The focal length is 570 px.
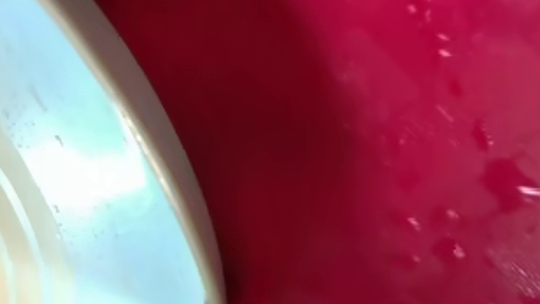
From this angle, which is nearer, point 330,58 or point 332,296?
point 330,58

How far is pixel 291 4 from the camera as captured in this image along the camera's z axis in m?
0.072

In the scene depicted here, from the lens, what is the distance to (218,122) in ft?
0.272

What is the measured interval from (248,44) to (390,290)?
46 millimetres

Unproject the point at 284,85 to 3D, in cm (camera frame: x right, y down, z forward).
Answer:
(0.2, -0.9, 7.8)

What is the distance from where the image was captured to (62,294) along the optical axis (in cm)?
10.2

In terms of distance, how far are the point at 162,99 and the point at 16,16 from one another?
2.3cm

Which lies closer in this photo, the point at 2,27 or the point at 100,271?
the point at 2,27

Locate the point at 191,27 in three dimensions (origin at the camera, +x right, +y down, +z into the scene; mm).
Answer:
(-11, -17, 76)

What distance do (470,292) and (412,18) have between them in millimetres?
45

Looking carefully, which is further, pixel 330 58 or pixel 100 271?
pixel 100 271

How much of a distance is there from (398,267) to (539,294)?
0.021m

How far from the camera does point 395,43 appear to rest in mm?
72

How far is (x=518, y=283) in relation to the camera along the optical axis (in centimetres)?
8.8

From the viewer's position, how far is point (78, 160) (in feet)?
0.279

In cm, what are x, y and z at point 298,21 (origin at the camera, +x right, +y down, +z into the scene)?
(0.4, -1.7, 7.3)

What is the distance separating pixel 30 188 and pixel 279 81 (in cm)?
4.5

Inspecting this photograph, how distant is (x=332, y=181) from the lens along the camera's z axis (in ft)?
0.278

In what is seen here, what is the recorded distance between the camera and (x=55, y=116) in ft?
0.268

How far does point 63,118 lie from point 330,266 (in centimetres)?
4.8

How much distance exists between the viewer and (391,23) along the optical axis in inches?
2.79
